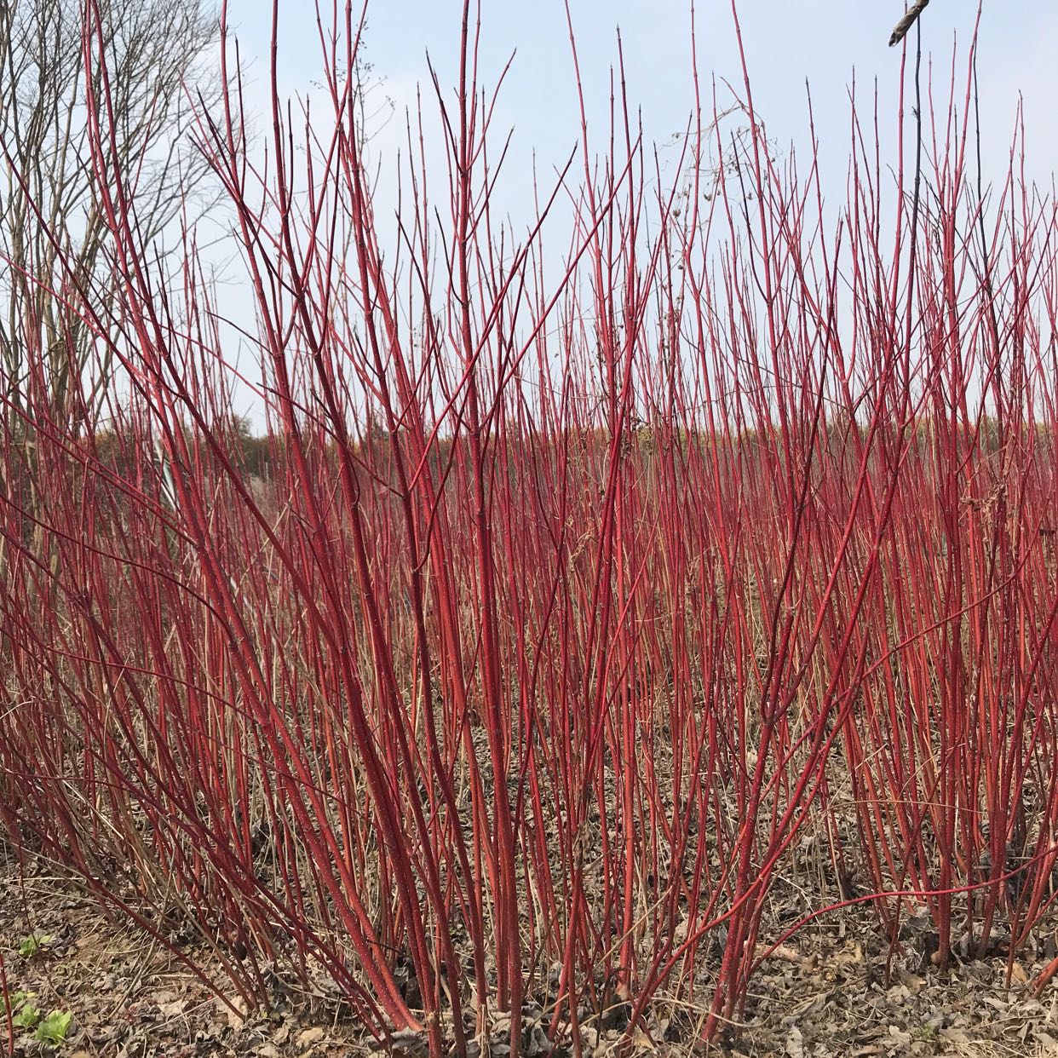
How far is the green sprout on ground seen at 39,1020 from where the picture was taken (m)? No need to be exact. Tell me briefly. 2.1 metres or so.
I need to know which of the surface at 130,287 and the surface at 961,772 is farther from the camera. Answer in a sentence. The surface at 961,772 is further.
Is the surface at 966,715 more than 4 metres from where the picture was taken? no
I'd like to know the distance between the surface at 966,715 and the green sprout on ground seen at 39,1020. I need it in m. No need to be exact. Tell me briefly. Around 1.6 metres, point to point.
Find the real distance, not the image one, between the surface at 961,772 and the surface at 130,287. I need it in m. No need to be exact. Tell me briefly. About 1.5 metres.
